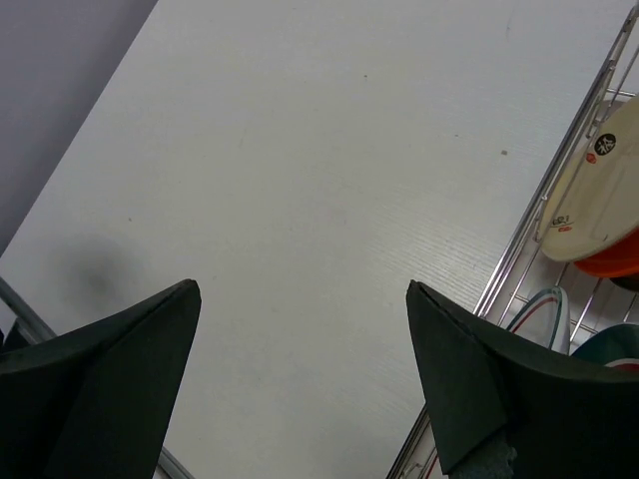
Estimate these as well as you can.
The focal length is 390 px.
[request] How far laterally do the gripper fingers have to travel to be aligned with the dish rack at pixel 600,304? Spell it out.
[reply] right by ten inches
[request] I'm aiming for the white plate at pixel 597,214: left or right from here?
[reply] right
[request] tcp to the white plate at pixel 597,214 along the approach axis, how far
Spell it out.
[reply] four inches
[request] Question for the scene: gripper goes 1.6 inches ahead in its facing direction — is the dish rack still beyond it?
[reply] yep
